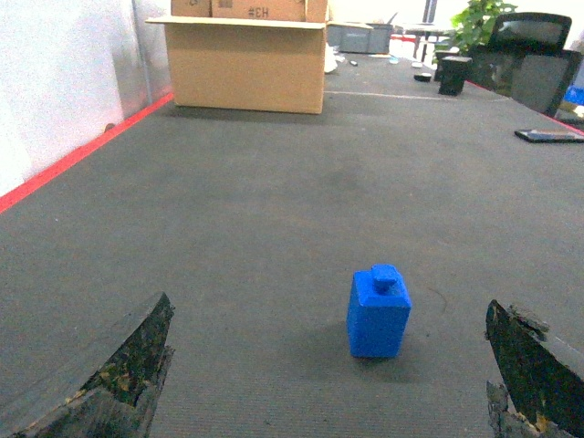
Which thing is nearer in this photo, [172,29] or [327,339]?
[327,339]

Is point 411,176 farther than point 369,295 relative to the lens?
Yes

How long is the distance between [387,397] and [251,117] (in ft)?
3.009

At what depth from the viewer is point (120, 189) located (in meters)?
0.647

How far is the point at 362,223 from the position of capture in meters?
0.579

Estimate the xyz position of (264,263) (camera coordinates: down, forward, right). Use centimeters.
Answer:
(4.5, 47.8, -4.8)

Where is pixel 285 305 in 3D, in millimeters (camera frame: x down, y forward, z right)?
(86, 415, -18)

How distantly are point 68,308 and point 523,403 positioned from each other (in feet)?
1.429

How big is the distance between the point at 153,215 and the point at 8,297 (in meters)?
0.213

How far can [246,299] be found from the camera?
16.52 inches

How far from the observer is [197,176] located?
707 mm

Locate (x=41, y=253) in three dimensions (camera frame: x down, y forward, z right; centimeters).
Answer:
(3.2, 47.9, -33.9)

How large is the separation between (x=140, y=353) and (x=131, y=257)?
1.433 ft

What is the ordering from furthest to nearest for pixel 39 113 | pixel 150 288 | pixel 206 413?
pixel 39 113, pixel 150 288, pixel 206 413

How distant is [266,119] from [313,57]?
217 millimetres

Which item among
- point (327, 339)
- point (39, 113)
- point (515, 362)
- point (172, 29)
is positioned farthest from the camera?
point (172, 29)

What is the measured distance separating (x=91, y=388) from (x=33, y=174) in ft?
2.609

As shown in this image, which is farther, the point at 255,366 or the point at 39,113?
the point at 39,113

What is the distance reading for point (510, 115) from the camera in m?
1.250

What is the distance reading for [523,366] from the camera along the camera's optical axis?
8.4 cm

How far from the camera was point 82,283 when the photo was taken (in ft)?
1.414

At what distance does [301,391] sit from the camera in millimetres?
325

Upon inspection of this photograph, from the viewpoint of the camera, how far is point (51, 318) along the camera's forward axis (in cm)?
38.2
